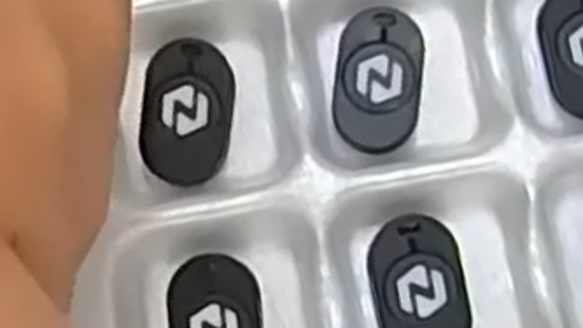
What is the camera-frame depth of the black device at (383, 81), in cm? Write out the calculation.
Edges: (386, 8), (370, 155)
Physical size across the view: about 3.0 cm
Apparent size = sqrt((386 - 370)^2 + (155 - 8)^2) = 148 px
Focal length: about 1140 px
Depth = focal length * physical size / apparent size = 1140 * 3.0 / 148 = 23.1 cm
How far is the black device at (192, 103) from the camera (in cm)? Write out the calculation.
Edges: (194, 38), (177, 186)
Physical size across the view: about 3.0 cm
Apparent size = sqrt((194 - 177)^2 + (186 - 38)^2) = 149 px
Depth = focal length * physical size / apparent size = 1140 * 3.0 / 149 = 23.0 cm
